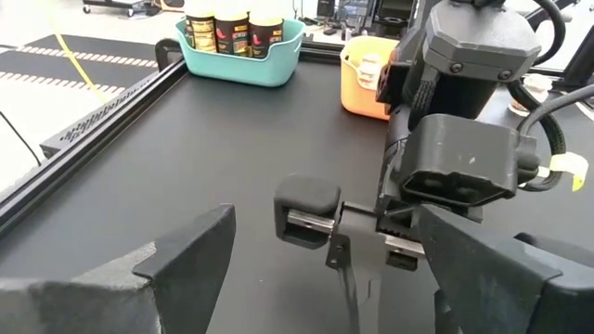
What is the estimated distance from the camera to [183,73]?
52.9 cm

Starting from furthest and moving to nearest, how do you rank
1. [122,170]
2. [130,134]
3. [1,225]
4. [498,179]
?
[130,134] > [122,170] > [1,225] > [498,179]

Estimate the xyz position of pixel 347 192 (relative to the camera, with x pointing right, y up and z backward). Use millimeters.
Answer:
(53, -25, -334)

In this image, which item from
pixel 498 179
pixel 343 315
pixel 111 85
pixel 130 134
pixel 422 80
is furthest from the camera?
pixel 111 85

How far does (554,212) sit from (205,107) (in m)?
0.464

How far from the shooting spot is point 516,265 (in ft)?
0.213

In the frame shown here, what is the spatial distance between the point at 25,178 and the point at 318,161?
30.7cm

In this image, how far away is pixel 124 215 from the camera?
289 mm

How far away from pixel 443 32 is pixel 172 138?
1.093 ft

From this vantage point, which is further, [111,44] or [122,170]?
[111,44]

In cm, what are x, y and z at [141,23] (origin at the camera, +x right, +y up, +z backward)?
(-177.0, 163.9, -333.6)

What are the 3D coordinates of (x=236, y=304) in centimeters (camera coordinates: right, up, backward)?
(-4.9, -10.4, -23.1)

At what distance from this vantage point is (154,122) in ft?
1.350

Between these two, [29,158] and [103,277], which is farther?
[29,158]

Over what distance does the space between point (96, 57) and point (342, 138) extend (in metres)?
2.973

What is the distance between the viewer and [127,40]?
115.97 inches

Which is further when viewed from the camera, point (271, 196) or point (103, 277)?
point (271, 196)

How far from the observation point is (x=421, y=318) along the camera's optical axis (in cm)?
23.2

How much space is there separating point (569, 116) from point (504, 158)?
52.1 centimetres

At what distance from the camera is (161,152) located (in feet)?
1.198

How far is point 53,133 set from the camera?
5.763ft

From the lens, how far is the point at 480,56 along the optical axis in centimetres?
16.0

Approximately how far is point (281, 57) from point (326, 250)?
329 mm
